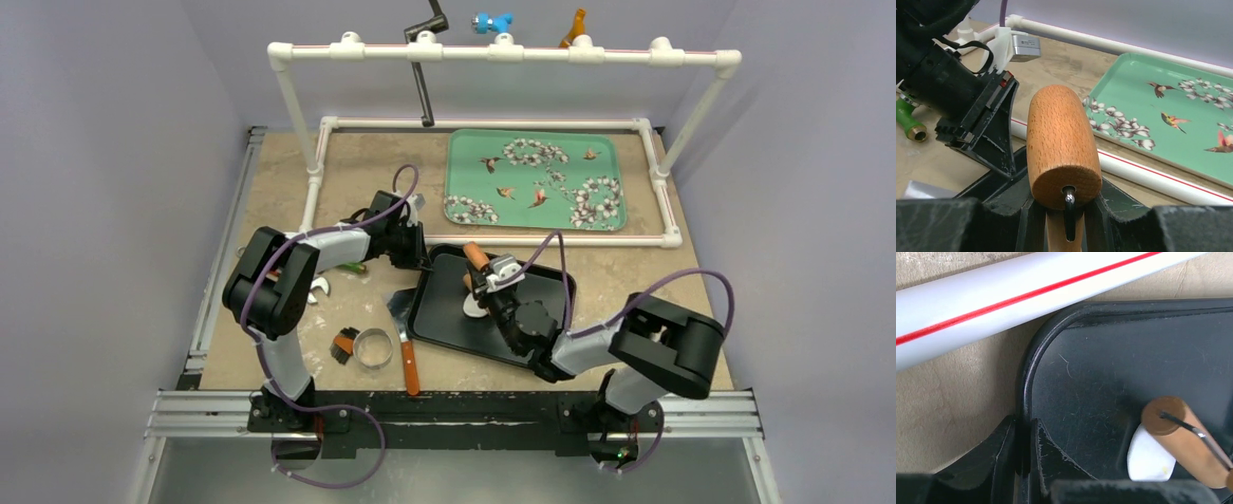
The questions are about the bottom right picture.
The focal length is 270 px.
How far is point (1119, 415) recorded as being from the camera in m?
0.20

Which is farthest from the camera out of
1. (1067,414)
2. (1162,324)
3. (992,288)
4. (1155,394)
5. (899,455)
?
(1155,394)

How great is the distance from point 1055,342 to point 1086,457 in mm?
90

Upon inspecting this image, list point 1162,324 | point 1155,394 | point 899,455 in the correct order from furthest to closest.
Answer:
point 1155,394
point 1162,324
point 899,455

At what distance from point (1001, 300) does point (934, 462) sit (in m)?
0.09

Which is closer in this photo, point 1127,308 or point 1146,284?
point 1127,308

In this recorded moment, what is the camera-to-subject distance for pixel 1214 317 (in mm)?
233

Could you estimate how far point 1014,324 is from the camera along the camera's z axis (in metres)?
0.10

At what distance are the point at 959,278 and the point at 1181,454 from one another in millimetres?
179

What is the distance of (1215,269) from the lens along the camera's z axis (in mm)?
215

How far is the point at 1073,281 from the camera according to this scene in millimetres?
110

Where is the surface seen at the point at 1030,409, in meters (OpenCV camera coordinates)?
(-0.016, 0.015, 0.128)

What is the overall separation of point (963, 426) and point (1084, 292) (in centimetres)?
8.6

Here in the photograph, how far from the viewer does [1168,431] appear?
189mm

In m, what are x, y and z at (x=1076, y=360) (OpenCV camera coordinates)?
(0.007, -0.010, 0.160)

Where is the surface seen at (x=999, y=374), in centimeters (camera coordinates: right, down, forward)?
(-3.3, -0.2, 13.5)

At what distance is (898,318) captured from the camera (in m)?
0.08

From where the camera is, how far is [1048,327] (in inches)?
4.75

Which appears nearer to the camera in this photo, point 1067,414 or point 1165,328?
point 1067,414

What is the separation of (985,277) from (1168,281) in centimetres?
13.8

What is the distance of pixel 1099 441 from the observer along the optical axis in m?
0.20

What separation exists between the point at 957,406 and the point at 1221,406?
0.894ft

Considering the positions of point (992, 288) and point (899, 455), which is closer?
point (992, 288)
